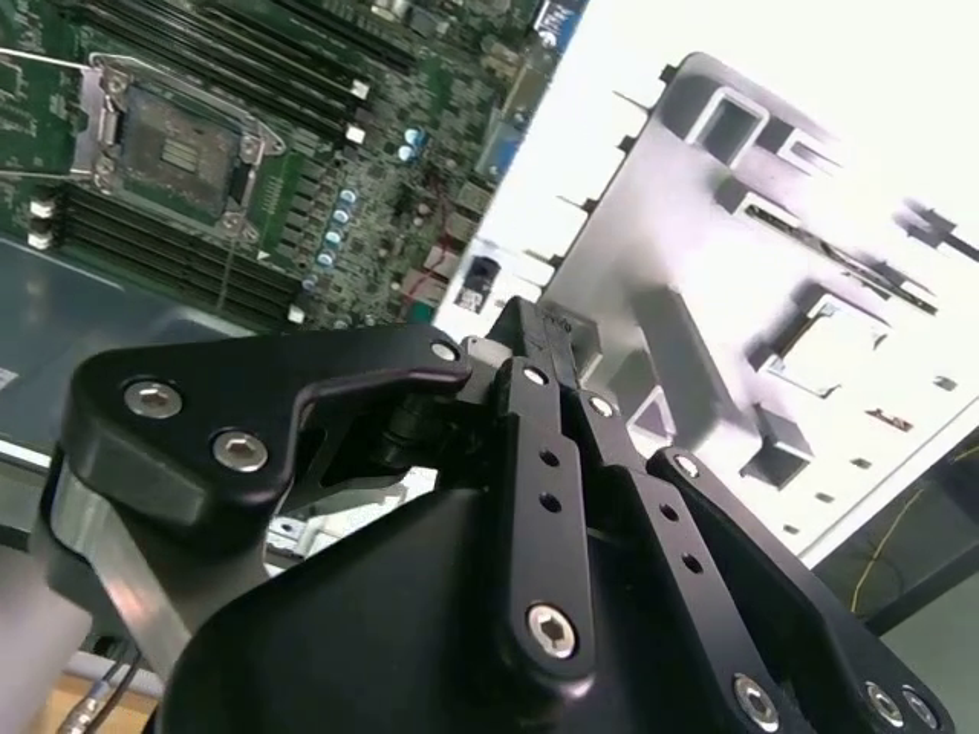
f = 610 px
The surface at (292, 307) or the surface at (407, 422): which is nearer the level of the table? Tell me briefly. It's the surface at (292, 307).
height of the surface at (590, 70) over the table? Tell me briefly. Its height is 16 centimetres.
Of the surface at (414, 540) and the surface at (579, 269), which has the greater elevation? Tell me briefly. The surface at (414, 540) is higher.
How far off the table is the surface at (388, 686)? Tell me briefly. Its height is 31 centimetres.
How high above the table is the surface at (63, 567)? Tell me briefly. It's 29 centimetres up.
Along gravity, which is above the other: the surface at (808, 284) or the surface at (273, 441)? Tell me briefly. The surface at (273, 441) is higher.
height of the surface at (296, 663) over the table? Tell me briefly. It's 31 centimetres up.
